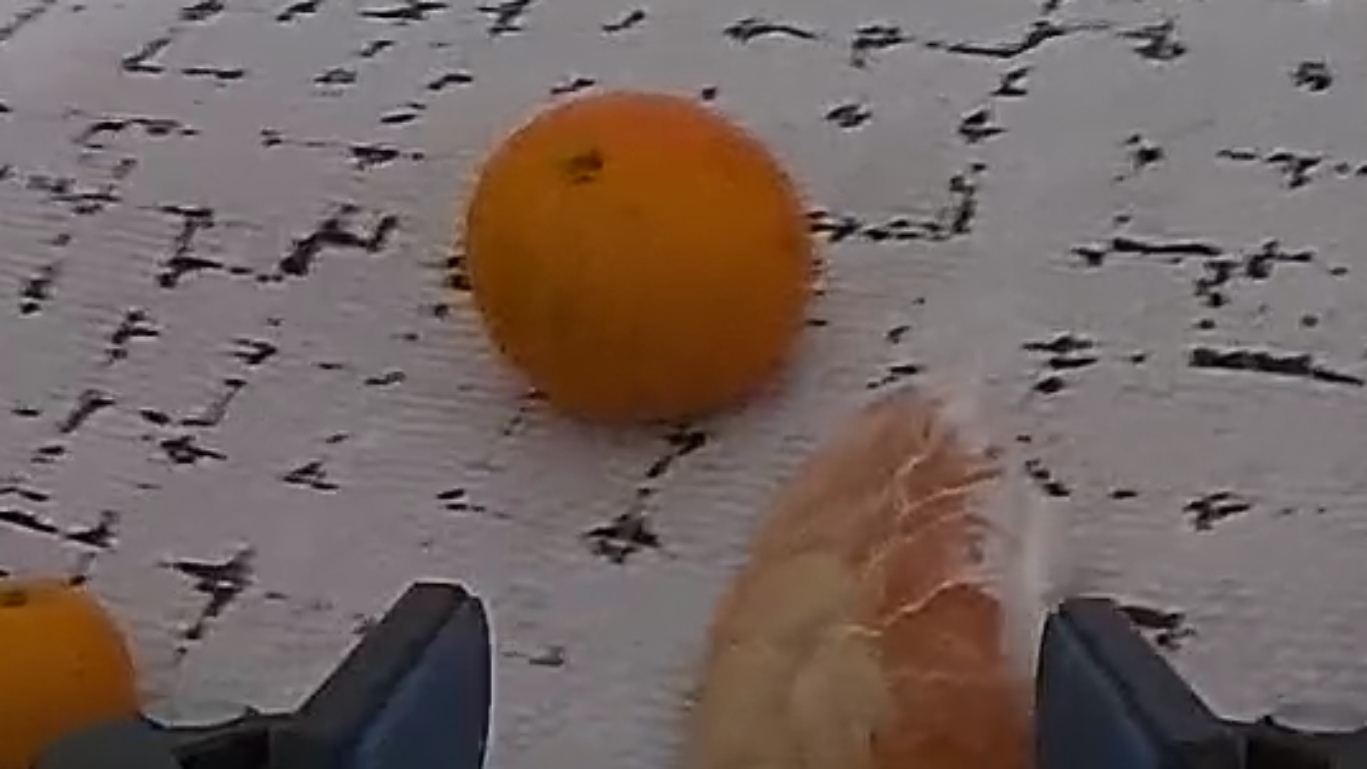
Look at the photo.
**Would you mind estimating how wide the small orange fruit at (640, 258) is (centimeters)?**
4.2

**Give the depth of the small orange fruit at (640, 258) relative to the camera. (Unit: centimeters)**
21.8

